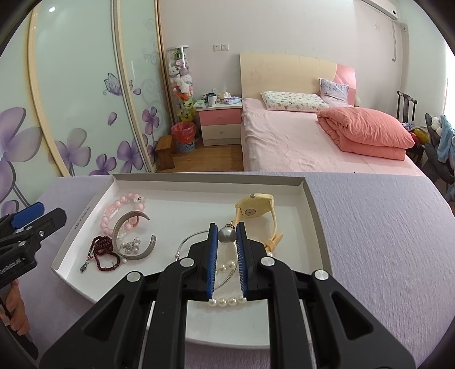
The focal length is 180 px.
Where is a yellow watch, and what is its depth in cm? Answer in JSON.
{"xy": [256, 211], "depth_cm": 21.6}
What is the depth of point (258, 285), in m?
0.062
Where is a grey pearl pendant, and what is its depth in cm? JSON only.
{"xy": [226, 234], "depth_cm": 11.8}
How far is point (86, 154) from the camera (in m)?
0.775
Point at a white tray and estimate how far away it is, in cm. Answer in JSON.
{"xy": [305, 205], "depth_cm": 21.5}
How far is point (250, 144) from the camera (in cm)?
109.1
